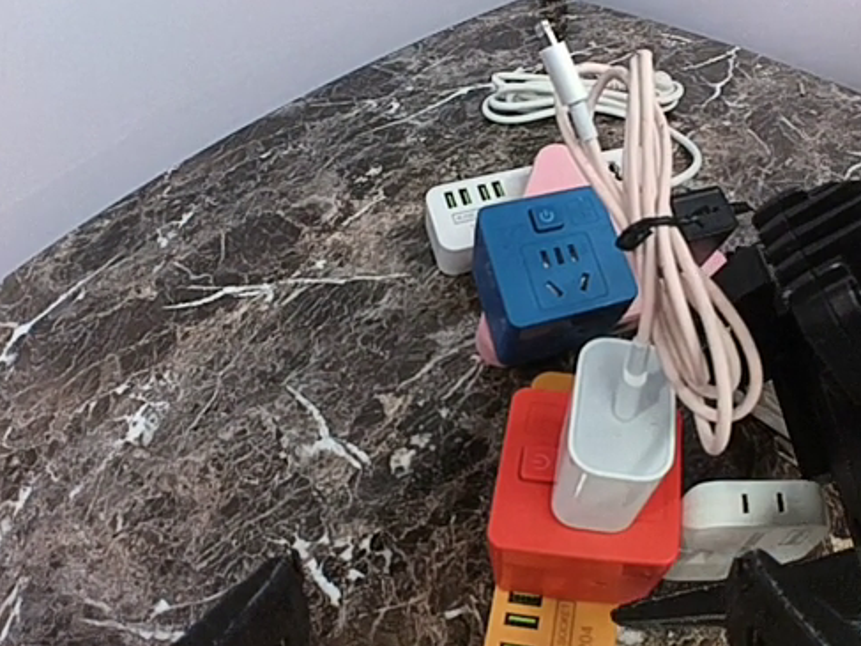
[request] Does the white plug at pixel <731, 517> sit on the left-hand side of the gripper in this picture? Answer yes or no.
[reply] no
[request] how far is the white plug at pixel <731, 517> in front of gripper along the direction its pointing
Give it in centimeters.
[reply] 6.5 cm
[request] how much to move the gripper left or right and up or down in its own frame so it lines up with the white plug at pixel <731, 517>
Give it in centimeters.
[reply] right: 6.7 cm, down: 5.5 cm
